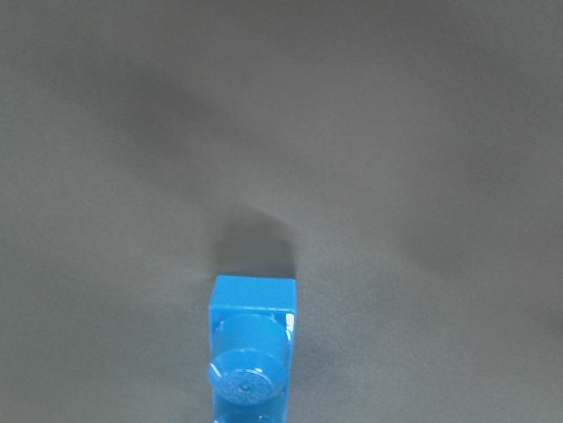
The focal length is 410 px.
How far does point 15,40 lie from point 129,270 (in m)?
0.09

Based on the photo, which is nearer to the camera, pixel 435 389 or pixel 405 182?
pixel 405 182

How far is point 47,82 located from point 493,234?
0.16m

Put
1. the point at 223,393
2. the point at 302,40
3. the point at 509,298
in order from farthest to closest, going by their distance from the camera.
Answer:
1. the point at 509,298
2. the point at 223,393
3. the point at 302,40

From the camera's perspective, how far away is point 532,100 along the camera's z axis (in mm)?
129

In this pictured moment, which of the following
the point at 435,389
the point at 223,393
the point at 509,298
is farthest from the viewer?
the point at 435,389

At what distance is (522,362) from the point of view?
18.8 centimetres

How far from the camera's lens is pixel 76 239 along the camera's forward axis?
0.16m

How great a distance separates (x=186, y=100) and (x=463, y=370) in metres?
0.17

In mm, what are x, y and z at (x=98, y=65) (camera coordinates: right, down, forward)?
(-57, -46, 126)

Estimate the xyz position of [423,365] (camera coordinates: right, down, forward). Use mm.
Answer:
(66, 70, 190)

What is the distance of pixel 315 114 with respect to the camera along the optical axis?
0.13m

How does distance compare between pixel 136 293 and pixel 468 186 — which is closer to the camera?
pixel 468 186

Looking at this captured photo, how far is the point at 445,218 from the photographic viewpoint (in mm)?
151

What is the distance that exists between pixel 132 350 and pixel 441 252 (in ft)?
0.47

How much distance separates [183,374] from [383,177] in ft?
0.44

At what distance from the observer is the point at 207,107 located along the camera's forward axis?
0.13 m

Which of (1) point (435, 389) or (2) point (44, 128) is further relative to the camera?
(1) point (435, 389)

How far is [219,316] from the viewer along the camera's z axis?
15.0cm

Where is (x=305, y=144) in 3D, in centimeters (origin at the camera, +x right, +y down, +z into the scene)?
(0.8, -2.3, 13.7)

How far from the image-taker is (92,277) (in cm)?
16.8

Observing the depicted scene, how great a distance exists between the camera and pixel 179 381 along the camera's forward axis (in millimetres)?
199

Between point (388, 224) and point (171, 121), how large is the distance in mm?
85
